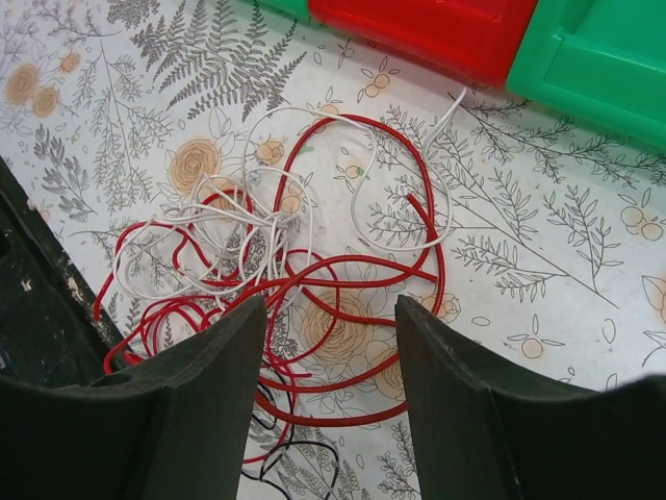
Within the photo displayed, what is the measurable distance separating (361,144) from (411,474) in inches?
6.99

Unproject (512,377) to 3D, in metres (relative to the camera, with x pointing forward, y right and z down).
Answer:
(0.076, 0.034, 0.023)

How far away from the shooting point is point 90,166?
308 mm

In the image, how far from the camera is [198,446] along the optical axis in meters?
0.076

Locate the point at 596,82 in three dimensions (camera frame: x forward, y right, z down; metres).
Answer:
(0.169, 0.110, -0.072)

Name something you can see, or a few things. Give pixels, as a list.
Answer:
- cables (273, 273)

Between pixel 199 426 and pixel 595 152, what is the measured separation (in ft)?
0.699

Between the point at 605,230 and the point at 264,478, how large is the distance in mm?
214

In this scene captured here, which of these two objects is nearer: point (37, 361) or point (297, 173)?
point (297, 173)

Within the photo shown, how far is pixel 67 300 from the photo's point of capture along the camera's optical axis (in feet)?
0.976

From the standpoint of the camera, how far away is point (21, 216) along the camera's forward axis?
32.9 cm

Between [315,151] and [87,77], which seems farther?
[87,77]

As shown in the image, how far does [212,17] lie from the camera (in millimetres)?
297

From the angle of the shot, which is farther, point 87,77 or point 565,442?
point 87,77

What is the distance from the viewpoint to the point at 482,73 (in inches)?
7.66

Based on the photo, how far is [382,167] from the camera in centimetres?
23.3

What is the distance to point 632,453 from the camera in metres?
0.036

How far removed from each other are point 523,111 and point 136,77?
27.6 cm
